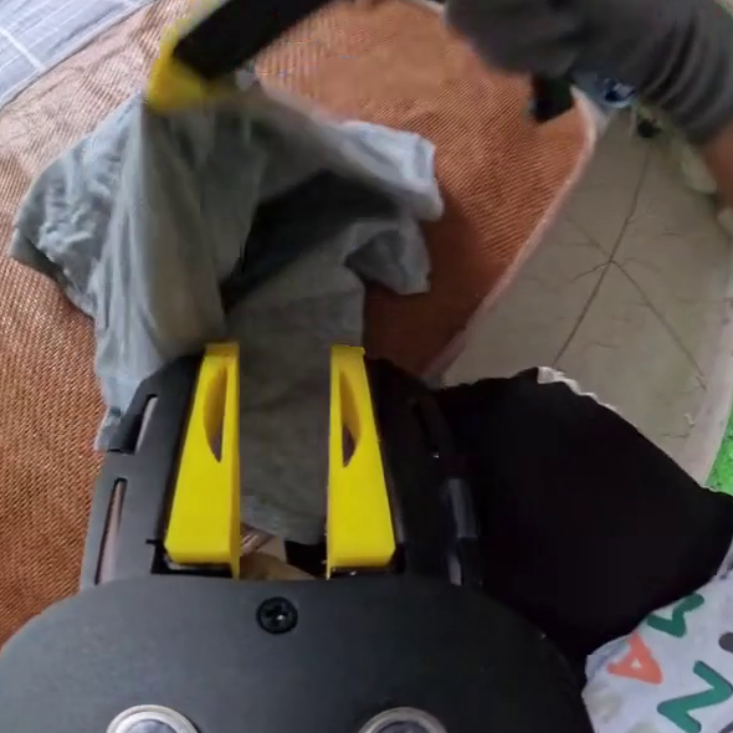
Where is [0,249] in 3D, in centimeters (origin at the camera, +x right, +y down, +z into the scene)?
(-61.8, -20.4, 35.6)

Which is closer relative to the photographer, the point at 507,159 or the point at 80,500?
the point at 80,500

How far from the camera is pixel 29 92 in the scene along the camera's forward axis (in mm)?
411

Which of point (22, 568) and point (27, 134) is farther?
point (27, 134)

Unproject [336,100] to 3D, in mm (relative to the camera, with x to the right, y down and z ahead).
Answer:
(-27, -429, 470)

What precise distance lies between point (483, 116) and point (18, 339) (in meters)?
0.836

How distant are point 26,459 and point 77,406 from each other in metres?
0.125

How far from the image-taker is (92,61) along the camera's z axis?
44.5 centimetres

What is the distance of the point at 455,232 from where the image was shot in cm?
45.5

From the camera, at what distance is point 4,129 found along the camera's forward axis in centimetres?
38.7

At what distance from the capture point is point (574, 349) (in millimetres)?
1437

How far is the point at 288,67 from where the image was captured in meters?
0.475

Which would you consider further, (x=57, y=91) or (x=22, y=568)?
(x=57, y=91)

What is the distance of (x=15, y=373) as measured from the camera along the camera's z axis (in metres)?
0.335

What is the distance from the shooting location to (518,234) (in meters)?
0.479

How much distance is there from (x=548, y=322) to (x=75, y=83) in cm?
178.9

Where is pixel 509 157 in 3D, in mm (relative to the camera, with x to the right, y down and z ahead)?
(249, -326, 493)

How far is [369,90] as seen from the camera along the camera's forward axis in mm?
481

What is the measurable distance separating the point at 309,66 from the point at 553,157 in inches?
17.93

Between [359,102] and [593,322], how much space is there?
1.469 m

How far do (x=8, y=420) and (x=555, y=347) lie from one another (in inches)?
68.10
